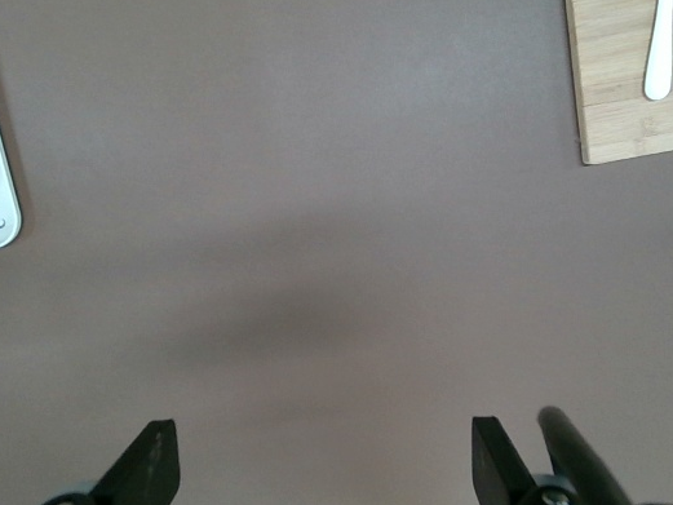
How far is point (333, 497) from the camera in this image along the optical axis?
22.39 inches

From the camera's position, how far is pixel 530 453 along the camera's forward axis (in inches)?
21.36

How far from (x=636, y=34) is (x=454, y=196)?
218 millimetres

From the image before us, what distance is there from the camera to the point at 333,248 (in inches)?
19.98

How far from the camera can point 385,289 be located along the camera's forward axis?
0.51 metres

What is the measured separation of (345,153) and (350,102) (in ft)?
0.16

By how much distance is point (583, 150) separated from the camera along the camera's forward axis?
46.5 centimetres

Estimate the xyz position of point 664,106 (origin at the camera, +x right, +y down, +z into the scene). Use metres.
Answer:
(0.306, -0.136, 0.448)

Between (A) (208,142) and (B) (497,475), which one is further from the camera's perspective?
(A) (208,142)

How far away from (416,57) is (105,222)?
0.35 m

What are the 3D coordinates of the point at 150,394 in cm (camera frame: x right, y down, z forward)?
(-20.3, 15.5, 55.5)

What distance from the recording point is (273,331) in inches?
20.88

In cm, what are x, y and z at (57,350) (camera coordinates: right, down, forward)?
(-30.1, 10.6, 55.1)

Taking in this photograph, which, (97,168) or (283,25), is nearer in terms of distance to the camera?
(283,25)

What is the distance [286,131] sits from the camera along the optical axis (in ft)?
1.59

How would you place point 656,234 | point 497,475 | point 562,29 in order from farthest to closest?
point 656,234 > point 562,29 > point 497,475

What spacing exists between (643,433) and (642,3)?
437 mm

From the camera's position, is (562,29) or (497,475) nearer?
(497,475)

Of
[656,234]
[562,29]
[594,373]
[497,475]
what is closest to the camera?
[497,475]

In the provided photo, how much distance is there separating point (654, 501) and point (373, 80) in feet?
1.81

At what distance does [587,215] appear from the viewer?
48.4 cm

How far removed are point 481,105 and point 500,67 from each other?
0.04m

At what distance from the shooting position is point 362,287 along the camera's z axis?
51.4 centimetres
